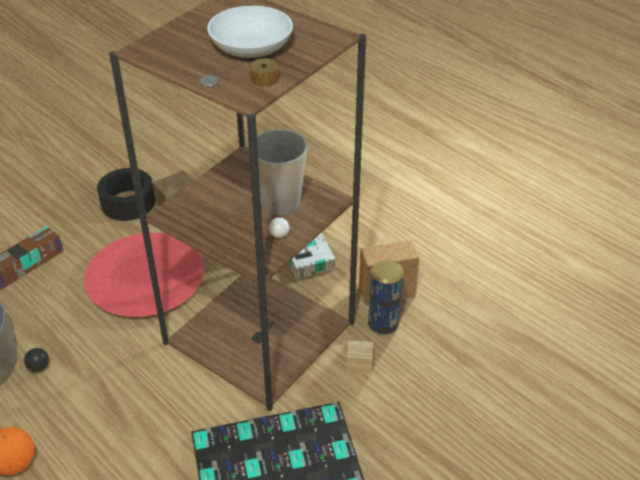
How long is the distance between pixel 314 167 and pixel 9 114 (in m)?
0.72

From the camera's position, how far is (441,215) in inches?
67.55

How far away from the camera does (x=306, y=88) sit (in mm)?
2049

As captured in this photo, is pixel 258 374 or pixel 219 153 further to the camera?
pixel 219 153

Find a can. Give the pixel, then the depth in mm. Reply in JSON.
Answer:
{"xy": [385, 297], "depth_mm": 1419}

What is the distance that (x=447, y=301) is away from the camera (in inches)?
60.83

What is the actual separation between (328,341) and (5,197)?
754mm

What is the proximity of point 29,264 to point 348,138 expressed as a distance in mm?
723

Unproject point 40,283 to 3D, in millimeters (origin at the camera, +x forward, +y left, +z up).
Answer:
(1576, 507, -79)

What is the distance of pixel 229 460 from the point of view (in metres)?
1.29

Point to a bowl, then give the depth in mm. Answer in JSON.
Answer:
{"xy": [250, 30], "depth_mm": 1126}

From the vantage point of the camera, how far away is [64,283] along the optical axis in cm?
157.7

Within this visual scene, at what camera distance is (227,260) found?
1217 mm

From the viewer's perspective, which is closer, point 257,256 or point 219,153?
point 257,256

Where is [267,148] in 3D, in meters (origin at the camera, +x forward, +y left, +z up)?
(1.279, 0.077, 0.135)

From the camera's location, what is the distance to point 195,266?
1.59 m

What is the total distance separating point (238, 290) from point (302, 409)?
290 mm

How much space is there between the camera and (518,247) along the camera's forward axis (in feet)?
5.41

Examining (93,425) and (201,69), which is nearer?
(201,69)
